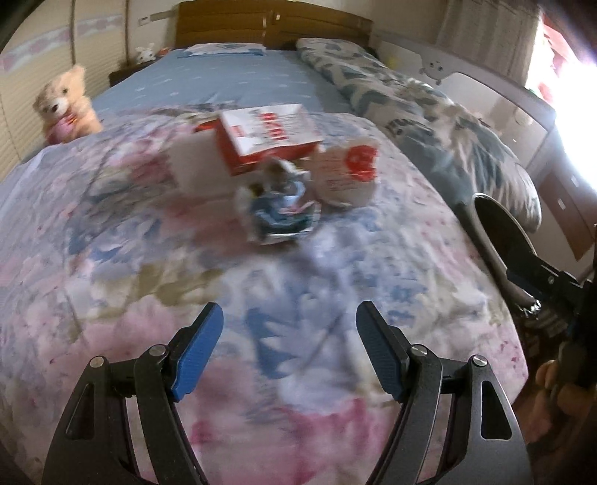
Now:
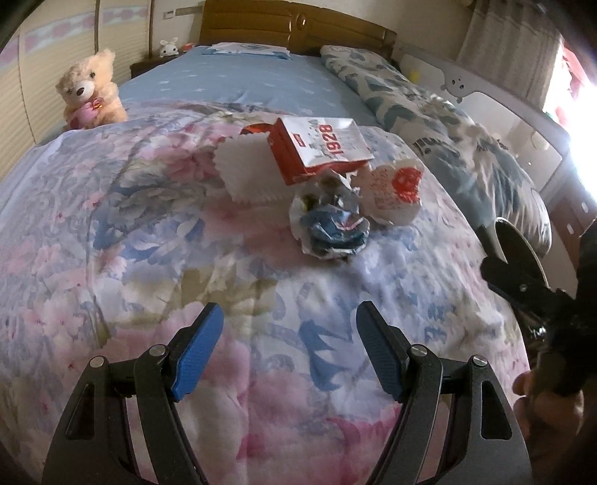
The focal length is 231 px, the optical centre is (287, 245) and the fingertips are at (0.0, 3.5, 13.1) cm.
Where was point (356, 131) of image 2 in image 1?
[303, 116]
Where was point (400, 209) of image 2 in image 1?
[355, 189]
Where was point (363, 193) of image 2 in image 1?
[314, 176]
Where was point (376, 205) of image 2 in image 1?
[329, 187]
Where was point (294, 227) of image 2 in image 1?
[243, 217]
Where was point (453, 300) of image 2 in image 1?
[424, 281]
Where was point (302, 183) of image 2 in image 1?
[247, 173]
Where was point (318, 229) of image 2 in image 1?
[260, 215]
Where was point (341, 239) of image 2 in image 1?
[287, 223]
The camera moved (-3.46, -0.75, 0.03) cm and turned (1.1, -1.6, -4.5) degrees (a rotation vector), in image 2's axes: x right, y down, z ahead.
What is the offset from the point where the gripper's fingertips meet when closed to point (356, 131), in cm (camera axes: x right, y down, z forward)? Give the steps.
Same point in image 1: (303, 116)
Lens distortion: too large to triangulate
Estimated depth ≈ 19.0 cm
Right of the camera ≈ 6.4 cm
Down from the camera ≈ -10.6 cm
From the fingertips = (right, down, depth) − fingertips = (6.4, -10.6, 19.0) − (0.0, 3.5, 13.1) = (6.4, -14.1, 5.9) cm
If I closed now, would that point be between the fingertips? no
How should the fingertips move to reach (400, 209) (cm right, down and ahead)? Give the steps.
Same point in image 1: (355, 189)
Lens distortion: too large to triangulate
Estimated depth ≈ 19.0 cm
Right of the camera ≈ 10.3 cm
Down from the camera ≈ -3.3 cm
From the fingertips = (right, down, depth) − fingertips = (10.3, -3.3, 19.0) − (0.0, 3.5, 13.1) = (10.3, -6.8, 5.9) cm
If I closed now, would that point be between the fingertips? no
